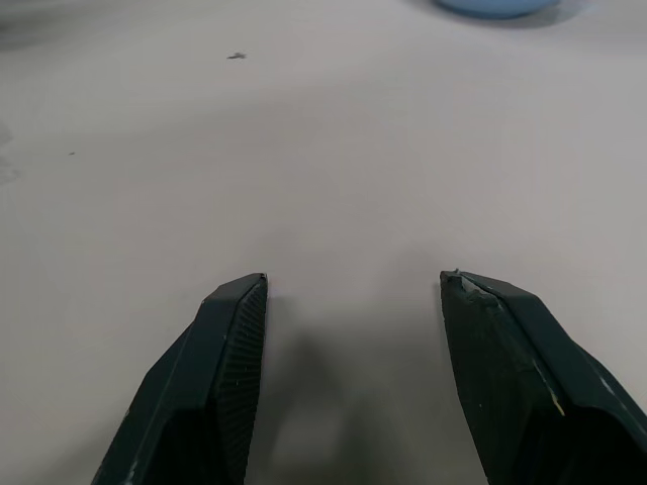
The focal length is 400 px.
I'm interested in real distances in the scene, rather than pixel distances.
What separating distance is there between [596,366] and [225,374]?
58mm

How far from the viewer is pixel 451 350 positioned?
93 mm

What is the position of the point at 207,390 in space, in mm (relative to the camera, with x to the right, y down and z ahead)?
(-17, 23, 60)

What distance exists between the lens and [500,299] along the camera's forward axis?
0.242ft

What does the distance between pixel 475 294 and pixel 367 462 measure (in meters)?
0.044

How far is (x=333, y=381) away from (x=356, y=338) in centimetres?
1.3

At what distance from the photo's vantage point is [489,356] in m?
0.071

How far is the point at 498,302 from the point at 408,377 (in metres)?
0.035

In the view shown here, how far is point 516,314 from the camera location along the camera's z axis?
69 millimetres

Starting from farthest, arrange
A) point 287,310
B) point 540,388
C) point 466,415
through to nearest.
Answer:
1. point 287,310
2. point 466,415
3. point 540,388

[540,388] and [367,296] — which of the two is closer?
[540,388]

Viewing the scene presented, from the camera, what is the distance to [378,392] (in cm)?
9.6

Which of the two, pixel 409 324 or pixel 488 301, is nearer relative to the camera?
pixel 488 301

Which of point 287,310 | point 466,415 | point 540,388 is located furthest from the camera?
point 287,310

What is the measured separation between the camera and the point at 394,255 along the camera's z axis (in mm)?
121

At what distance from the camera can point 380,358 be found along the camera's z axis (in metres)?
0.101

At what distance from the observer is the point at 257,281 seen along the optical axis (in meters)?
0.098

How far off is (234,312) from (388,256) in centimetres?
6.0

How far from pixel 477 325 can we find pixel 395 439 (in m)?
0.034

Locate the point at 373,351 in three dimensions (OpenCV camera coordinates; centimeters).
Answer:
(1.4, 2.8, 10.2)

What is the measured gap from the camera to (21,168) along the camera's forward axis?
0.498 ft

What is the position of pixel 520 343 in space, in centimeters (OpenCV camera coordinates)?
(3.3, 1.6, 6.4)

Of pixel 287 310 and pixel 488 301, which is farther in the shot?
pixel 287 310
